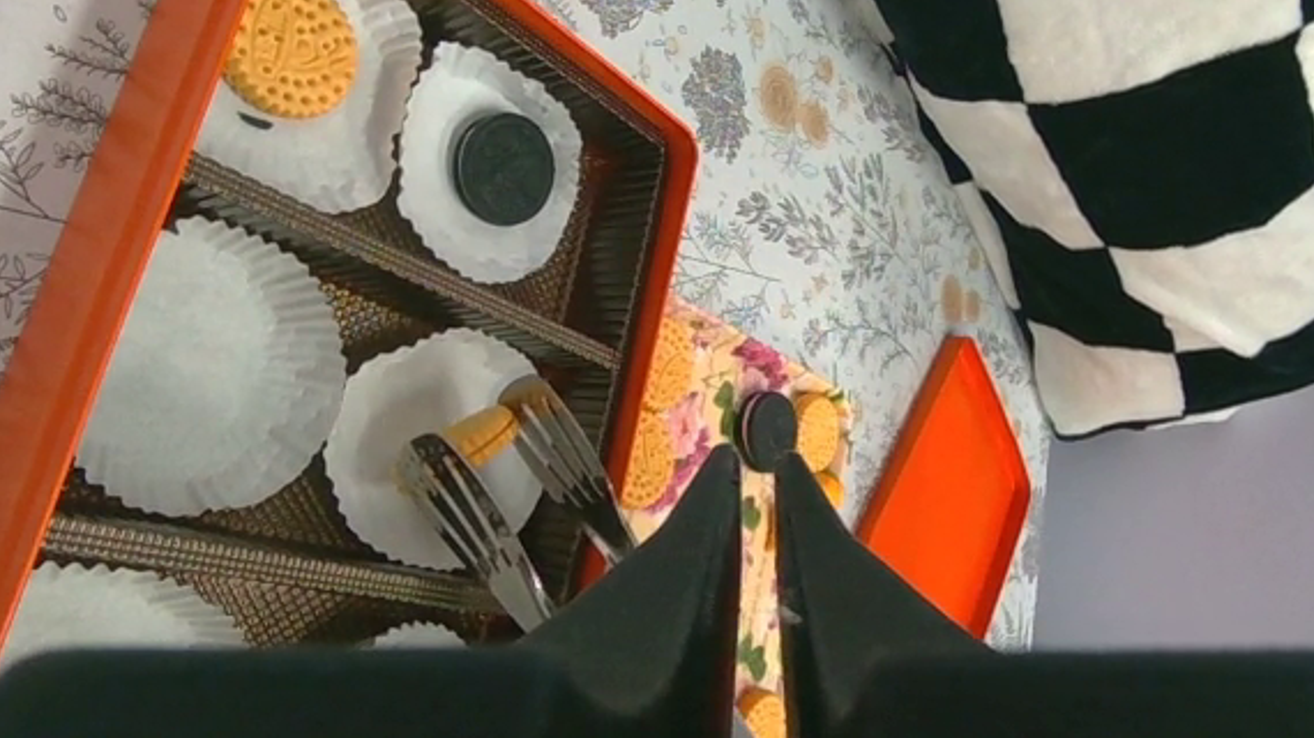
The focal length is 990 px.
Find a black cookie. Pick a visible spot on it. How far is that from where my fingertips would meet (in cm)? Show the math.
Where the fingertips would meet: pixel (760, 460), depth ~ 14.9 cm
Black cookie: pixel (501, 153), depth ~ 40.8 cm
Ahead = object depth - fingertip depth = 40.8 - 14.9 = 25.9 cm
Right of the fingertips ~ -11.1 cm
Down from the fingertips ~ -9.4 cm
Distance = sqrt(ahead**2 + right**2 + down**2) = sqrt(25.9**2 + (-11.1)**2 + (-9.4)**2) = 29.7 cm
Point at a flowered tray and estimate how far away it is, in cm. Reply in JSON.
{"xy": [738, 365], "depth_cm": 55.4}
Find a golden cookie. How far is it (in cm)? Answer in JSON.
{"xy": [291, 58], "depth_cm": 33.5}
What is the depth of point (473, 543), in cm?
36.8
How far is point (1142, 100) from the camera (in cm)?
58.4
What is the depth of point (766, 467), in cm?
55.8
